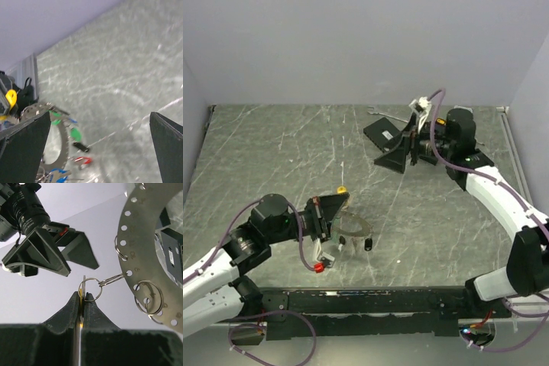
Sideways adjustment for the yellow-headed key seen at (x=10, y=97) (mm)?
Left by 121 mm.
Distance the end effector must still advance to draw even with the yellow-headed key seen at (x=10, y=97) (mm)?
Around 60 mm.
